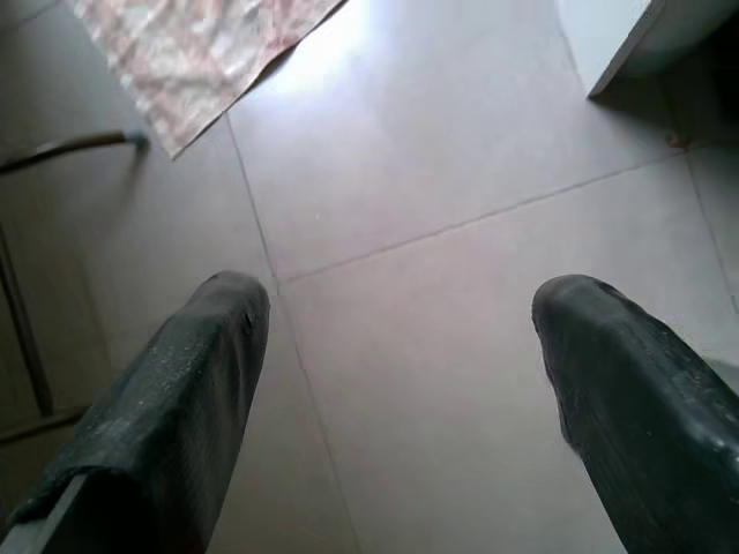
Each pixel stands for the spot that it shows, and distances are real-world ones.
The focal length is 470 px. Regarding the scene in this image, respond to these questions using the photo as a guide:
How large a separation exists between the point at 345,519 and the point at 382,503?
2.72 inches

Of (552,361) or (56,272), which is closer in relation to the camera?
(552,361)

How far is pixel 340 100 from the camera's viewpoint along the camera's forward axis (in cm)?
68.6

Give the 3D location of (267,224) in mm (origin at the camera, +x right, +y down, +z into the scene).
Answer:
(-170, -80, 729)

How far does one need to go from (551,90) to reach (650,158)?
15.4cm

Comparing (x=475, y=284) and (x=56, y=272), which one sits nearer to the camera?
(x=475, y=284)

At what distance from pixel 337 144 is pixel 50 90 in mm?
548

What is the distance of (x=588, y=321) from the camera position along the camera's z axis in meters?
0.08

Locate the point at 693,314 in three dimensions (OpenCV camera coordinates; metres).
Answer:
(0.403, 0.050, 0.593)

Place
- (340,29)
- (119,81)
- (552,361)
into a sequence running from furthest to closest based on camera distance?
(119,81) > (340,29) > (552,361)

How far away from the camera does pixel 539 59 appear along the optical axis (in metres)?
0.62

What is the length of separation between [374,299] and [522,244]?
0.731 feet

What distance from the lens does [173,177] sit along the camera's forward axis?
2.515 ft

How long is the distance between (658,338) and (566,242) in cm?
59.6

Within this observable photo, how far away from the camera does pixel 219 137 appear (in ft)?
2.42

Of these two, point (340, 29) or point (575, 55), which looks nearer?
point (575, 55)

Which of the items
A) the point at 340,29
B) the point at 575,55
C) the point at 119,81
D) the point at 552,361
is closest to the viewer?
the point at 552,361

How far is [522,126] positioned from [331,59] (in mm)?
292

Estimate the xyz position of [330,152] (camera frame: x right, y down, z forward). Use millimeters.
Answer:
(-68, -182, 695)

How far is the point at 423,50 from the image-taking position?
65.3cm

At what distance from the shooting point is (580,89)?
1.998 feet

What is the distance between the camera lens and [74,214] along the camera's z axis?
0.83m

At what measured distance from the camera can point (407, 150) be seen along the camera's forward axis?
66.7cm
